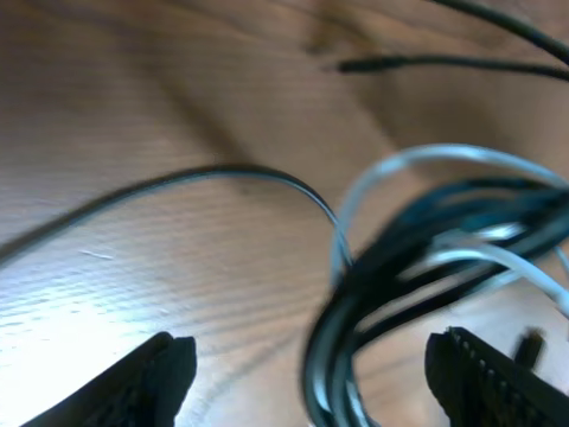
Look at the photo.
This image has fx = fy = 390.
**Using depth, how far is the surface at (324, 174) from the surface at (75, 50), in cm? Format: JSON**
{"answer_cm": 14.5}

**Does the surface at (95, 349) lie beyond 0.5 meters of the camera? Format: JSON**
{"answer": false}

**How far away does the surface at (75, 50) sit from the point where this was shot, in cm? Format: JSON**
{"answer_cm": 17.0}

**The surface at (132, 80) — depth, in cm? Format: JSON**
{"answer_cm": 18.3}

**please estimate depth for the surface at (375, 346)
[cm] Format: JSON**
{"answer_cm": 29.6}

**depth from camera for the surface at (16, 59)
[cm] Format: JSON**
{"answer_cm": 16.1}

